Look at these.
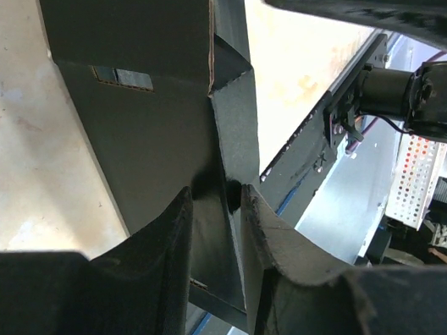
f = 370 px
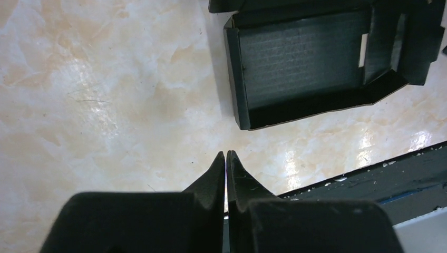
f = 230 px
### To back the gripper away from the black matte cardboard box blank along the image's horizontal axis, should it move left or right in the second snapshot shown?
left

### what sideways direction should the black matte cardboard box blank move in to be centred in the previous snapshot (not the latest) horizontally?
right

